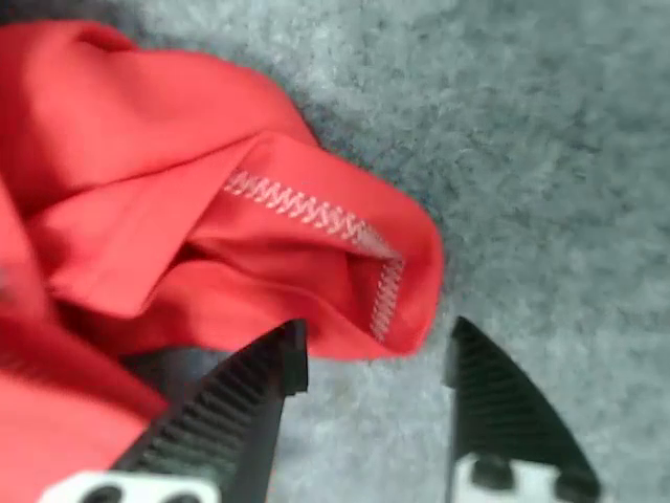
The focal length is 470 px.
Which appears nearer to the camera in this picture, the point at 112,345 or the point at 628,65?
the point at 628,65

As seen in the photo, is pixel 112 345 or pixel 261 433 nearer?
pixel 261 433

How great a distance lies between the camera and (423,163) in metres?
0.120

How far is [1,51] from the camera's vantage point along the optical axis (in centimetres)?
11.0

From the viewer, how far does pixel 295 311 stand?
12.6 centimetres

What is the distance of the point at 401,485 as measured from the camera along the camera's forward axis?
0.485 feet

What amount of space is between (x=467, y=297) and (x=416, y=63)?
0.203ft

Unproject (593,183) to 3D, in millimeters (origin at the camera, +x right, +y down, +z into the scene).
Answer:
(65, -17, 118)

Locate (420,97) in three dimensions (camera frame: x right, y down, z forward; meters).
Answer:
(0.021, -0.038, 0.116)

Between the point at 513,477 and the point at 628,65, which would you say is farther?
the point at 628,65

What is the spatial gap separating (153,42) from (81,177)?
0.124 feet

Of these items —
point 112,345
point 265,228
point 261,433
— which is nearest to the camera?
point 261,433

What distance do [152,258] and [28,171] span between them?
0.037 m

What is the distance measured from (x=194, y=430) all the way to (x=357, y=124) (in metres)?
0.079

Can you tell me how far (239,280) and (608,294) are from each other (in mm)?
98

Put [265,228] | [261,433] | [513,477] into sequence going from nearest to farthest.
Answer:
[513,477] < [261,433] < [265,228]

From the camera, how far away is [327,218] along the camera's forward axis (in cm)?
11.5

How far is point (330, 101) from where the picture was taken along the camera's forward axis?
11.8 cm

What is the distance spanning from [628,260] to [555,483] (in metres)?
0.073

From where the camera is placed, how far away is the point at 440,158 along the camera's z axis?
11.9 cm

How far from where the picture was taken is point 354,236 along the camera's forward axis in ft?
0.381

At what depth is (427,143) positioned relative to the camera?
119 mm

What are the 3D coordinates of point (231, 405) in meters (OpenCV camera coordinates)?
(-0.021, 0.031, 0.097)
